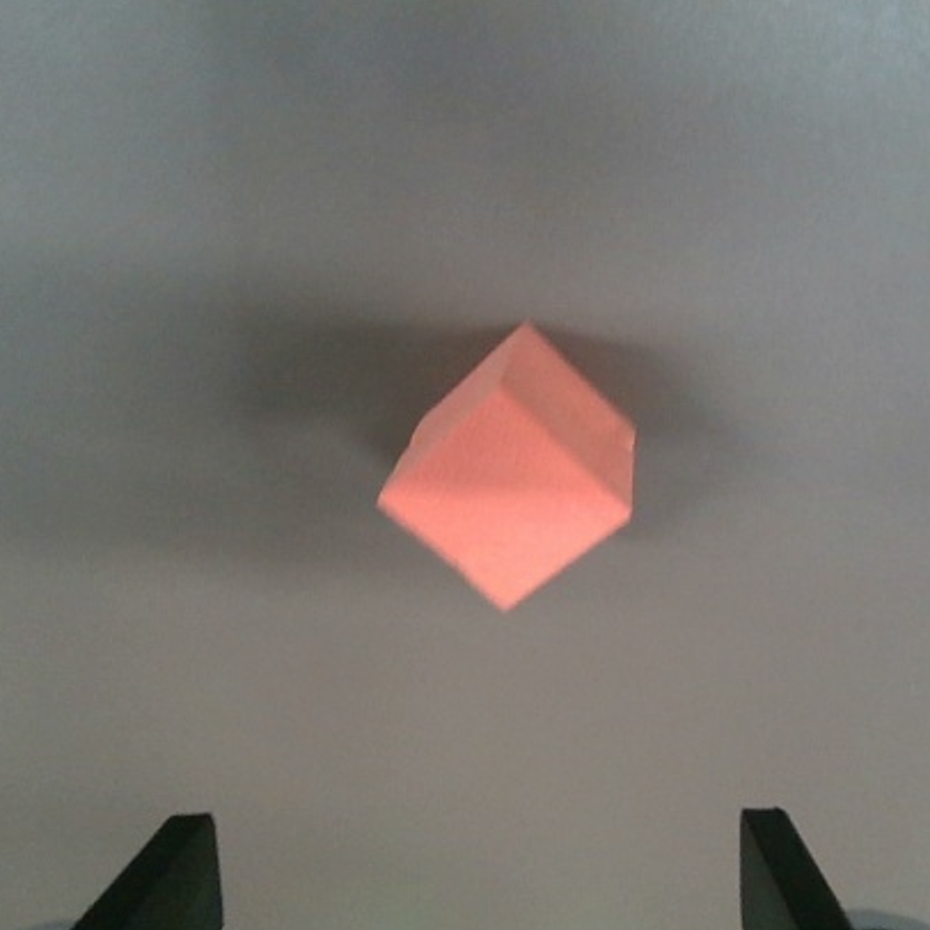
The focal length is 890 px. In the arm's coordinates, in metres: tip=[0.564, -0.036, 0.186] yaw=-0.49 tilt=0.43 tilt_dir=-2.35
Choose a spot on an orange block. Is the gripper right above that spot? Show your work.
Orange block: pixel (509, 466)
Where the gripper would land: (554, 480)
Offset right in the image ~ -0.014 m
Offset up in the image ~ 0.005 m
Image right, in the arm's axes = (cos(yaw), sin(yaw)) = (cos(-0.49), sin(-0.49)) = (0.882, -0.471)
Image up, in the arm's axes = (-sin(yaw), cos(yaw)) = (0.471, 0.882)
Move = offset right * image right + offset up * image up = -0.014 * (0.882, -0.471) + 0.005 * (0.471, 0.882) = (-0.010, 0.011) m
New position = tip + move = (0.564, -0.036) + (-0.010, 0.011) = (0.554, -0.025) m
Distance to move = sqrt((-0.010)**2 + 0.011**2) = 0.015 m
Lined up (within 0.02 m)? 0.015 < 0.02, so yes
